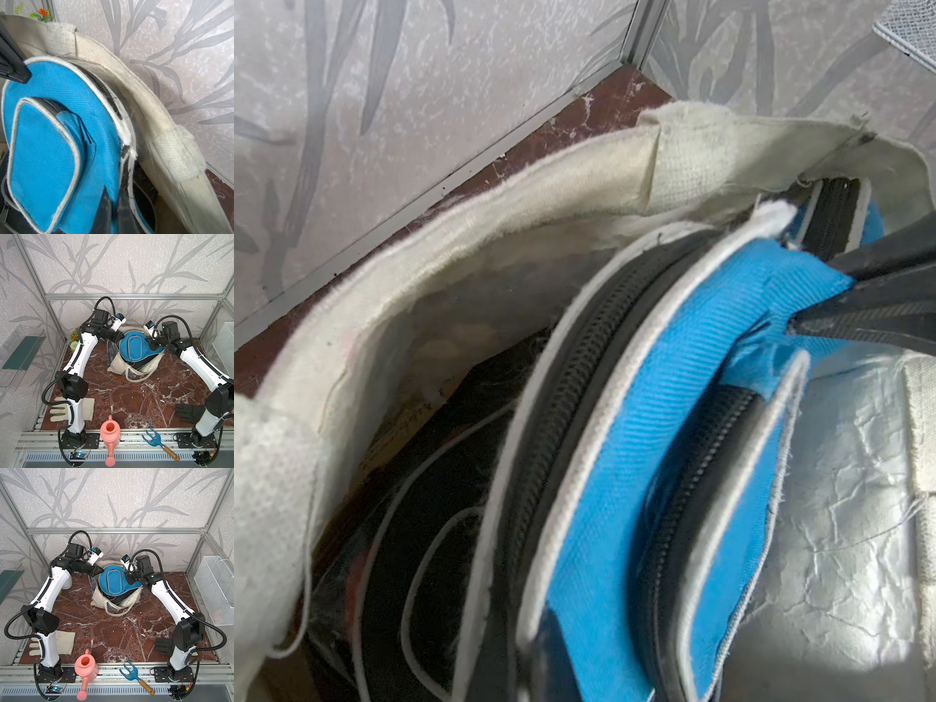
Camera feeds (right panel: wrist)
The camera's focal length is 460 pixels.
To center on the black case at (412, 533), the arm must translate left.
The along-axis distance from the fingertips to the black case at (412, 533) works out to 11 cm.
